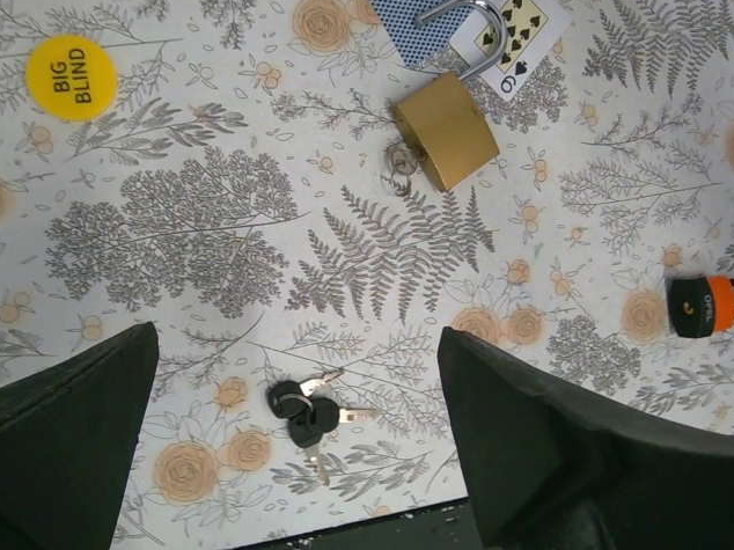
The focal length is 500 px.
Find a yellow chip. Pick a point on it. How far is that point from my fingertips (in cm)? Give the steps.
Where the fingertips would meet: at (298, 341), depth ≈ 14.9 cm
Yellow chip: at (71, 77), depth ≈ 29.3 cm
Ahead = object depth - fingertip depth = 29.3 - 14.9 = 14.4 cm
Right of the fingertips ≈ -13.7 cm
Down from the fingertips ≈ -13.8 cm
Total distance = √(ahead² + right² + down²) = √(14.4² + (-13.7)² + (-13.8)²) = 24.2 cm
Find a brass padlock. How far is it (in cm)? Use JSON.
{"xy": [443, 129], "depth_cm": 32.9}
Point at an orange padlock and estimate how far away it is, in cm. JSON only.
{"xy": [704, 306], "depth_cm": 36.9}
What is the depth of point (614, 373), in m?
0.379
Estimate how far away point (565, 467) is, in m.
0.079
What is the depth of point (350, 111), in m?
0.333
